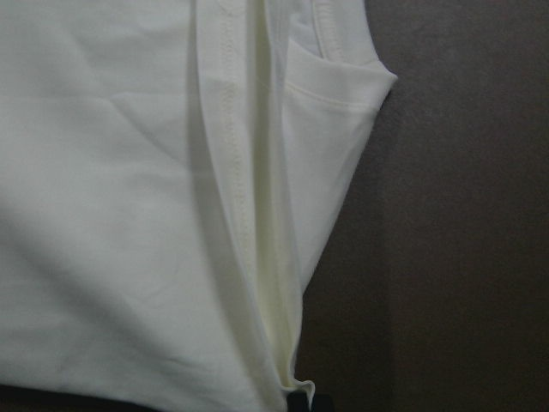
Query: 0.3 m: is the spot at pixel (204, 116) farther than that from the camera? (yes/no)
Result: no
Query: How far from the camera would you say the spot at pixel (294, 127) is in meters? Digits only.
Result: 0.214
Query: Guess how far the spot at pixel (213, 245) is from the lens. Report lengths in meters. Digits only.
Result: 0.202
Query: How far do you reckon the spot at pixel (149, 166) is from the spot at pixel (204, 116) in meters? Digits only.
Result: 0.041
Query: From where this photo was taken, how far away is the spot at pixel (418, 81) in meters? Digits only.
Result: 0.216
Query: What is the distance between the camera and the spot at pixel (149, 166) in meters? Digits only.
Result: 0.219
Query: I want to know how far the spot at pixel (389, 130) is from the spot at pixel (294, 127). Report lengths in meters. Digits only.
Result: 0.050
Query: Depth to the spot at pixel (323, 195), please. Report lengths in meters. Digits only.
Result: 0.205
